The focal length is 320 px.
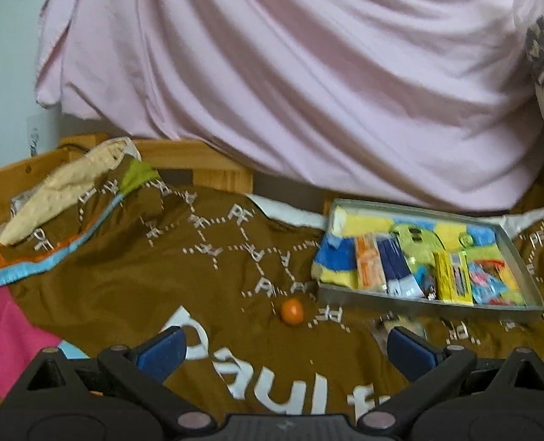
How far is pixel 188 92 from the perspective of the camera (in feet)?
1.870

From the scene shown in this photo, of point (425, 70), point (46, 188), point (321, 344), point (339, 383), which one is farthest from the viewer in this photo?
point (425, 70)

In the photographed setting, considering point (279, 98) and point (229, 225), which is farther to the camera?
point (279, 98)

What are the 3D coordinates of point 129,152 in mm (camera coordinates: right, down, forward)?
(-241, -120, 488)

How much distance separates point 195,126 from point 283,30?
0.255m

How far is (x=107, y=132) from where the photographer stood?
23.61 inches

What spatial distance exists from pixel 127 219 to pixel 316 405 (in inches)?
12.93

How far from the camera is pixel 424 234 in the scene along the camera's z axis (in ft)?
1.799

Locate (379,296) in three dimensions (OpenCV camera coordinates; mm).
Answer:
(138, 96, 380)

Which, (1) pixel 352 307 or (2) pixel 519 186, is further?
(2) pixel 519 186

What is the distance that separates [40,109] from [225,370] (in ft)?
2.601

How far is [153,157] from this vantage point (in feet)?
1.966

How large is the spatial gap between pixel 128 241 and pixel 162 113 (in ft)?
1.091

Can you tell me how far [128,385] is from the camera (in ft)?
0.226

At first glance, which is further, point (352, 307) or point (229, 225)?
point (229, 225)

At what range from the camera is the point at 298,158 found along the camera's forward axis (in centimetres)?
57.0

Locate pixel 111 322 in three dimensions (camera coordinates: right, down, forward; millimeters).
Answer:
(-154, 93, 261)

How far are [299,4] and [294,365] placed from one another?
0.590 metres

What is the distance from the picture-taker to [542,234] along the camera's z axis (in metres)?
0.429

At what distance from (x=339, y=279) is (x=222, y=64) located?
0.435 meters

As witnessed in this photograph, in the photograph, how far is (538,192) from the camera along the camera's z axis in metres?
0.564

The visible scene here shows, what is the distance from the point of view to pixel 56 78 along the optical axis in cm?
48.7

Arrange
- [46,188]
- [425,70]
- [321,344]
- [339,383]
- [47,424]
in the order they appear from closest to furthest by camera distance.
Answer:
[47,424]
[339,383]
[321,344]
[46,188]
[425,70]
